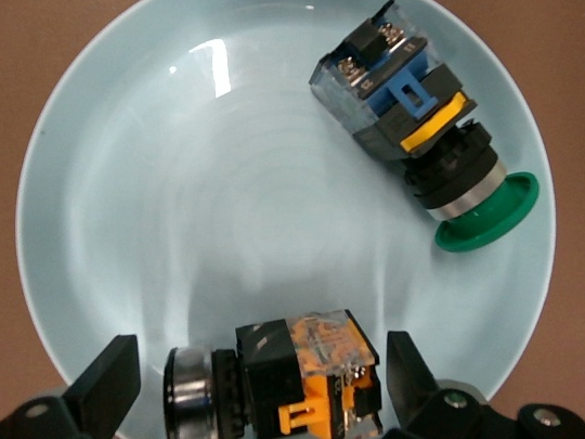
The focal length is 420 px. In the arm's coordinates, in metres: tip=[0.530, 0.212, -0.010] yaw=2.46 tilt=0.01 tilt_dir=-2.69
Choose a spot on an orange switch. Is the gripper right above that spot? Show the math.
Orange switch: at (304, 375)
Going straight down, the gripper lands at: (265, 342)
Offset right in the image ~ 0.014 m
Offset up in the image ~ 0.010 m, after correcting for the viewing angle (in raw pixels, the point is below the landing spot)
Image right, in the arm's axes = (cos(yaw), sin(yaw)) = (cos(2.46), sin(2.46)) = (-0.777, 0.630)
Image up, in the arm's axes = (-sin(yaw), cos(yaw)) = (-0.630, -0.777)
Move = offset right * image right + offset up * image up = 0.014 * (-0.777, 0.630) + 0.010 * (-0.630, -0.777) = (-0.017, 0.001) m
Target = tip + move = (0.530, 0.212) + (-0.017, 0.001) = (0.513, 0.213) m
Distance to move = sqrt((-0.017)**2 + 0.001**2) = 0.017 m
Lined up (within 0.02 m)? 0.017 < 0.02, so yes
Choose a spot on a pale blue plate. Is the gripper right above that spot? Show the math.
Pale blue plate: at (159, 168)
Going straight down, the gripper lands at: (265, 342)
Offset right in the image ~ -0.038 m
Offset up in the image ~ 0.068 m
Image right, in the arm's axes = (cos(yaw), sin(yaw)) = (cos(2.46), sin(2.46)) = (-0.777, 0.630)
Image up, in the arm's axes = (-sin(yaw), cos(yaw)) = (-0.630, -0.777)
Move = offset right * image right + offset up * image up = -0.038 * (-0.777, 0.630) + 0.068 * (-0.630, -0.777) = (-0.013, -0.077) m
Target = tip + move = (0.530, 0.212) + (-0.013, -0.077) = (0.517, 0.135) m
Distance to move = sqrt((-0.013)**2 + (-0.077)**2) = 0.078 m
Lined up (within 0.02 m)? 0.078 >= 0.02, so no
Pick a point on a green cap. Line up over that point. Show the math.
Green cap: at (490, 217)
Going straight down, the gripper lands at: (265, 342)
Offset right in the image ~ 0.075 m
Offset up in the image ~ 0.052 m
Image right, in the arm's axes = (cos(yaw), sin(yaw)) = (cos(2.46), sin(2.46)) = (-0.777, 0.630)
Image up, in the arm's axes = (-sin(yaw), cos(yaw)) = (-0.630, -0.777)
Move = offset right * image right + offset up * image up = 0.075 * (-0.777, 0.630) + 0.052 * (-0.630, -0.777) = (-0.091, 0.007) m
Target = tip + move = (0.530, 0.212) + (-0.091, 0.007) = (0.439, 0.219) m
Distance to move = sqrt((-0.091)**2 + 0.007**2) = 0.091 m
Lined up already (within 0.02 m)? 0.091 >= 0.02, so no
